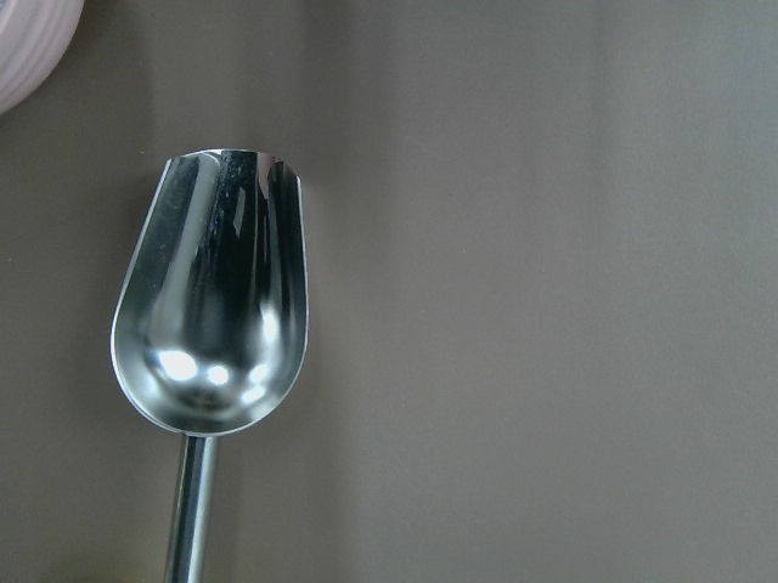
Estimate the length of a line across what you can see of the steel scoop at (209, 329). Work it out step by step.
True size ≈ 18.2 cm
Endpoints: (209, 151), (209, 497)
Size in pixels = 497 - 151 = 346 px
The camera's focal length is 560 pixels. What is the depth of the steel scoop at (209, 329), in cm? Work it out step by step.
Distance from the camera = focal length × true size / size in pixels = 560 × 18.2 / 346 = 29.5 cm
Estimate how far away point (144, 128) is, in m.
0.31
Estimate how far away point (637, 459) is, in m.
0.33
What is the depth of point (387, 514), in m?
0.34
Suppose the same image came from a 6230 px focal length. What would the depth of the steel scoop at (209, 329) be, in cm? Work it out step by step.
Distance from the camera = focal length × true size / size in pixels = 6230 × 18.2 / 346 = 327.7 cm
